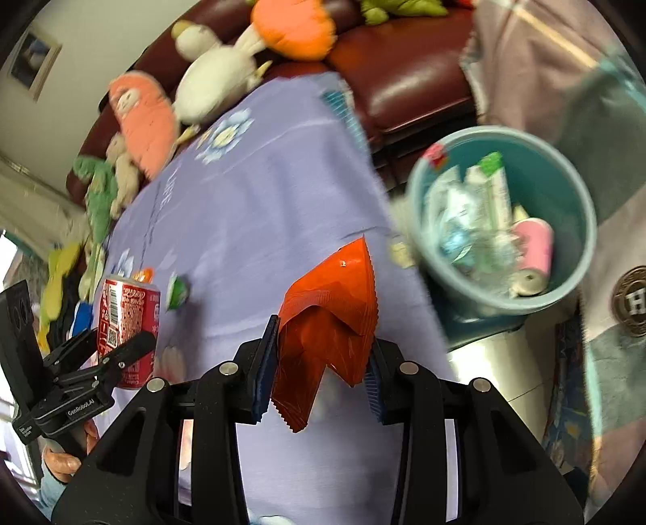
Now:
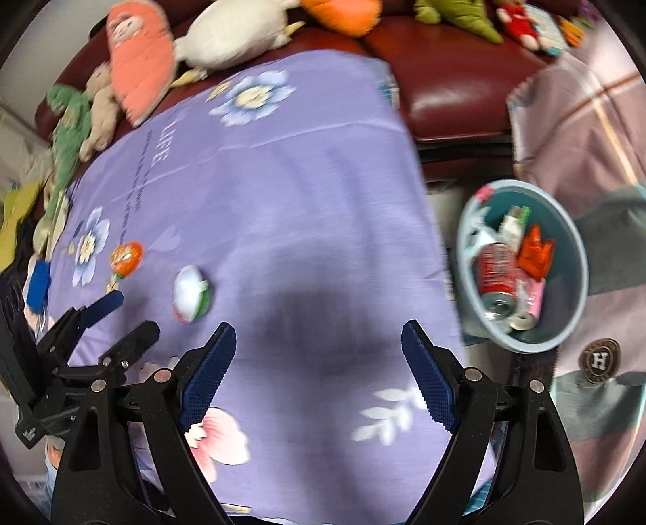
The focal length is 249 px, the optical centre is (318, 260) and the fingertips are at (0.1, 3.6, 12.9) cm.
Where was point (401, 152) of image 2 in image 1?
[328, 141]
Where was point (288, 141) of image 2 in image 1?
[245, 162]
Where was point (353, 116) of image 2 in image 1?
[290, 124]
